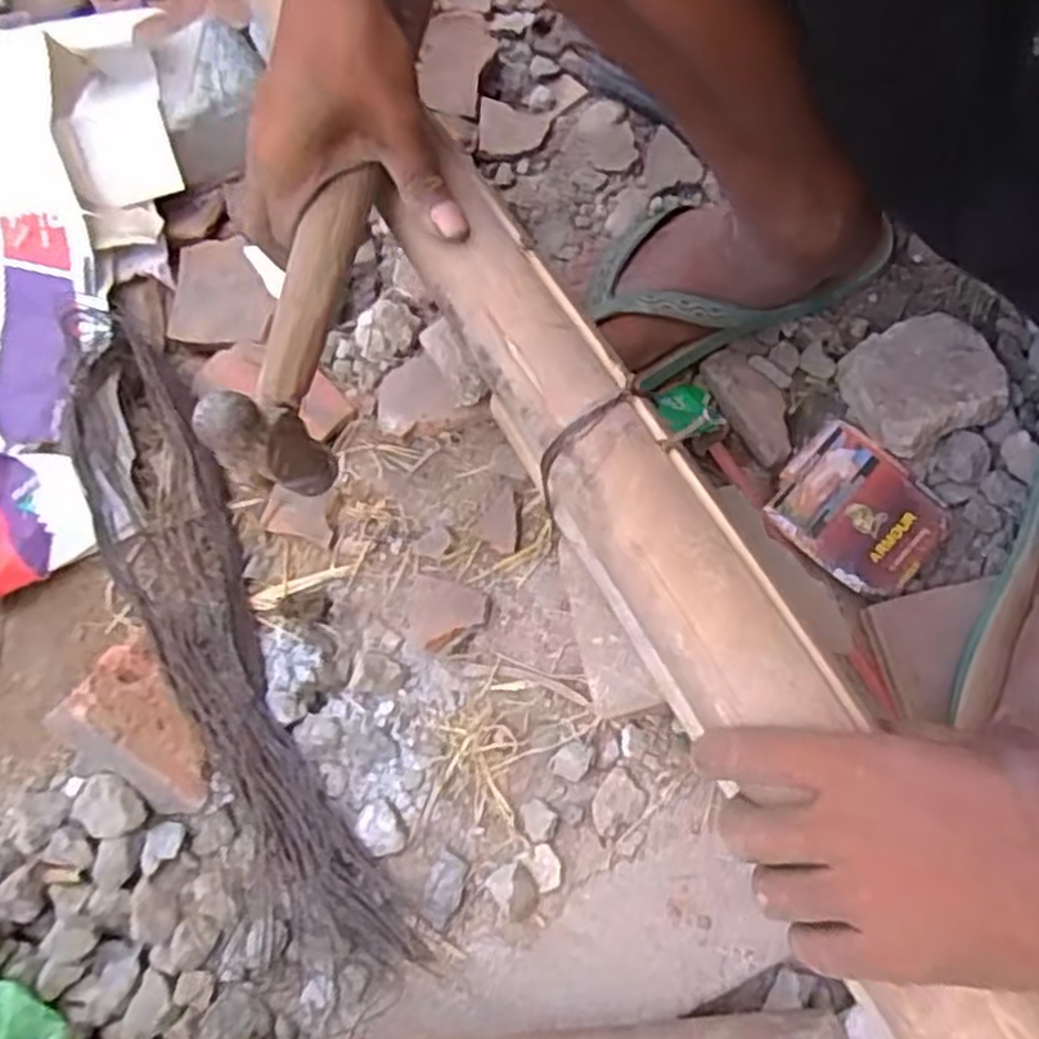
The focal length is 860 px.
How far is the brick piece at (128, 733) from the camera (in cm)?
48.1
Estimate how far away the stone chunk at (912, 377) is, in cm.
53.3
